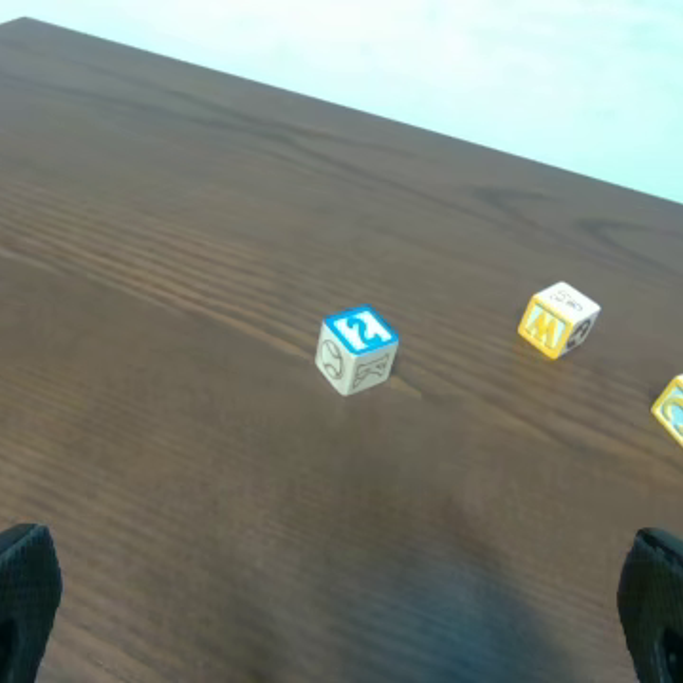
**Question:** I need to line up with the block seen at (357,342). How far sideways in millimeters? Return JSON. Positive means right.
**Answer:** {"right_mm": 11}

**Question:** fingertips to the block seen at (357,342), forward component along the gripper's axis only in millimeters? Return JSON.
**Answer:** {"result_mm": 201}

